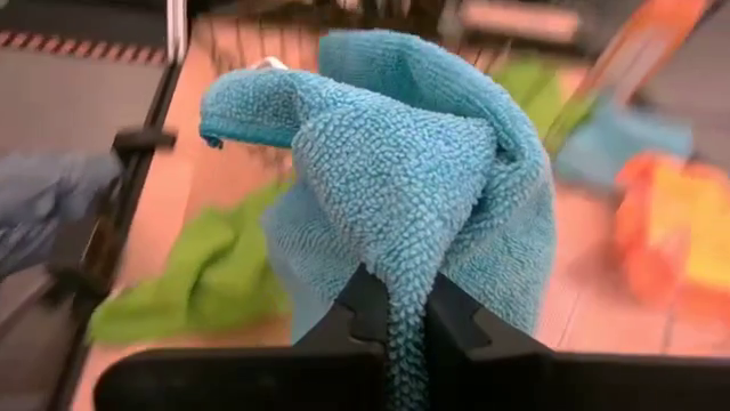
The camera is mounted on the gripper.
Depth of point 154,314 from the viewer (millimetres)?
Around 282 millimeters
Point 362,156 vs point 268,388, which is nearer the lens?
Point 268,388
Please tell me the depth of point 286,41 as seen from the camera. Use millimetres.
Around 559 millimeters
